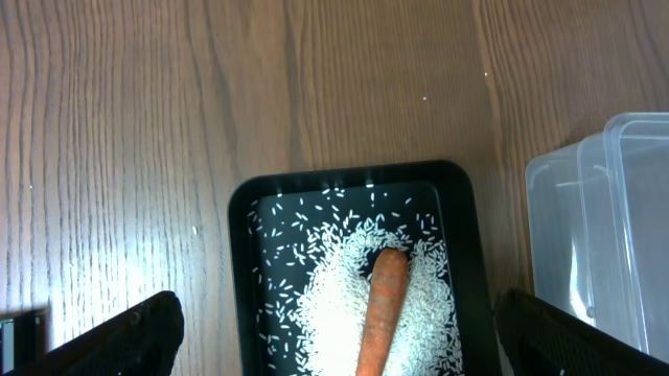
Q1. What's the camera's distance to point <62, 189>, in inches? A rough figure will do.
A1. 10 inches

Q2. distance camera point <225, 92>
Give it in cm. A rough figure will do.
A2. 29 centimetres

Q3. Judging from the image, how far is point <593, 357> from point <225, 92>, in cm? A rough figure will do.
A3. 29 centimetres

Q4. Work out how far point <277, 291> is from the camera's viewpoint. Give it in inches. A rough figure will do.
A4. 11 inches

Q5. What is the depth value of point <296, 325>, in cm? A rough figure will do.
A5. 27 centimetres

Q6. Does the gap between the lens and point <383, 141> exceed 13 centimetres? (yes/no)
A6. yes

